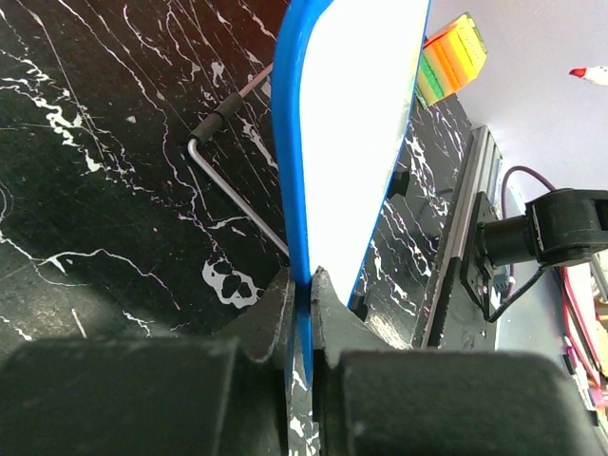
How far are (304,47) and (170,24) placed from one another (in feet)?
0.691

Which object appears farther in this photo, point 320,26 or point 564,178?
point 564,178

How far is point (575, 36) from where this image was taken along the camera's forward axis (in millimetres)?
566

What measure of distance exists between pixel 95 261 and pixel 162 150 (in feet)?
0.246

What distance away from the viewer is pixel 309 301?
0.437 feet

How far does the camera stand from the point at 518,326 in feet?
1.875

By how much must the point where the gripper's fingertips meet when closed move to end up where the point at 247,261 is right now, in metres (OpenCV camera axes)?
(-0.035, 0.000, 0.089)

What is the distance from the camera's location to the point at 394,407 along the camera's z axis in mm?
38

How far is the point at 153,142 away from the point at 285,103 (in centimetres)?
15.8

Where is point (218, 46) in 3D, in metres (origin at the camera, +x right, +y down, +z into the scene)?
(-0.063, -0.134, 0.266)

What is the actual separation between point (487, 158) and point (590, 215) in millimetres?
284

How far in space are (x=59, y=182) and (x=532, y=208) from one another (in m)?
0.497

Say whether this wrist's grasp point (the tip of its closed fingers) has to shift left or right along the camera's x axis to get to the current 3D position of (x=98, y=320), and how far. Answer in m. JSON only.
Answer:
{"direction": "left", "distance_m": 0.094}

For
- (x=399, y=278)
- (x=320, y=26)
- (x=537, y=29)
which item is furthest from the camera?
(x=537, y=29)

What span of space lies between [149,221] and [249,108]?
0.120 meters

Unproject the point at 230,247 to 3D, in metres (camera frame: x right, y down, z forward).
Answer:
(-0.047, 0.010, 0.232)

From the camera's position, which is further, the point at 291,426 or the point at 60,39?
the point at 291,426

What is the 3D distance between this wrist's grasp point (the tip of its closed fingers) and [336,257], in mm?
28

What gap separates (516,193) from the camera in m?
0.752

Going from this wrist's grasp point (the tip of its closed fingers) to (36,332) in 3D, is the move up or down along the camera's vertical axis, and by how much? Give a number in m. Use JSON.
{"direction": "down", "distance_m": 0.023}

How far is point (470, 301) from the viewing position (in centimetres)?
46.1

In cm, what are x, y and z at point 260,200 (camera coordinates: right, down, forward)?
(-3.1, -2.1, 25.9)

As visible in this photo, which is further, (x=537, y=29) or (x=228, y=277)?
(x=537, y=29)

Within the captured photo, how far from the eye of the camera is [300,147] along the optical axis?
3.47 inches

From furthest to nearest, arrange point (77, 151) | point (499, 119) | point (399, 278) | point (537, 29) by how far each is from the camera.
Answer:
1. point (499, 119)
2. point (537, 29)
3. point (399, 278)
4. point (77, 151)

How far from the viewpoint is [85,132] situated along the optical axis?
186 millimetres

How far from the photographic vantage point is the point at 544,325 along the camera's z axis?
0.673 m
